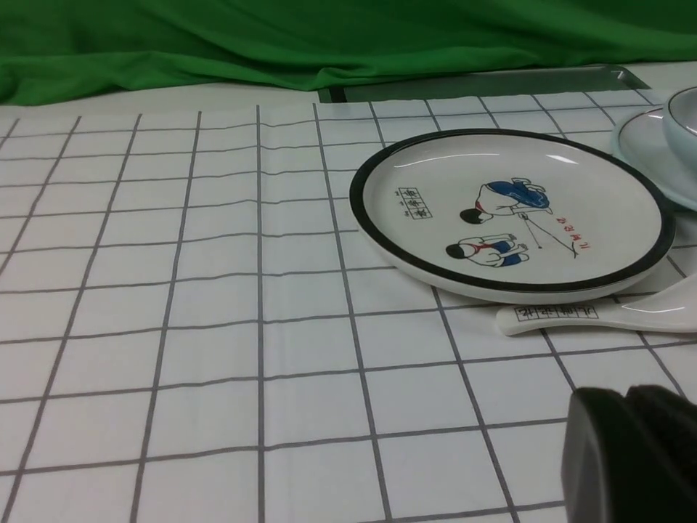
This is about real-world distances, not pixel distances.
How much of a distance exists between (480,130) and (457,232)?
0.373 ft

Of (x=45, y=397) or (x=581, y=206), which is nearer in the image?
(x=45, y=397)

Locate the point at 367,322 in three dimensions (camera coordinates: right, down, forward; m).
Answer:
(0.010, 0.032, 0.337)

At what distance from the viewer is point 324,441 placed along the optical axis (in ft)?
0.904

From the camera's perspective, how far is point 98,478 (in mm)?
263

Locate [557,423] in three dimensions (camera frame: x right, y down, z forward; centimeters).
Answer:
(9.1, 7.0, 28.3)

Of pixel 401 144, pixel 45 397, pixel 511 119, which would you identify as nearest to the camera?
pixel 45 397

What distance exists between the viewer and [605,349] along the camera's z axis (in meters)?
0.320

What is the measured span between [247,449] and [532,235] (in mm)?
215

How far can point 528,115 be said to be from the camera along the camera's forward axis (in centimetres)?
54.4

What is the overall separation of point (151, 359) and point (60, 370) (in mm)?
41

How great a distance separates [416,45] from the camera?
24.24 inches

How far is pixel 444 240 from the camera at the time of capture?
38.8 centimetres

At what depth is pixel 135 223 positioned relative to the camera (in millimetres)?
414

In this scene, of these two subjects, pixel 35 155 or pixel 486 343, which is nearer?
pixel 486 343

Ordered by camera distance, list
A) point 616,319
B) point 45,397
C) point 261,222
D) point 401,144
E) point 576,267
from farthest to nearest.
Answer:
point 401,144, point 261,222, point 576,267, point 616,319, point 45,397

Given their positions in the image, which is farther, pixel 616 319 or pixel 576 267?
pixel 576 267

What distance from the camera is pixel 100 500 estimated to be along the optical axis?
254 mm

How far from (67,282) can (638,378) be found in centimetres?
30.0

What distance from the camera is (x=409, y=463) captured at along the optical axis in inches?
10.48

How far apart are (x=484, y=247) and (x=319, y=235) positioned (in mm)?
100

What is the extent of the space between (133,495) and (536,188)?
0.310 meters

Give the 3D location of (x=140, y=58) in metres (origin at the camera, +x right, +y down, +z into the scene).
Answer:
(-0.183, -0.179, 0.589)
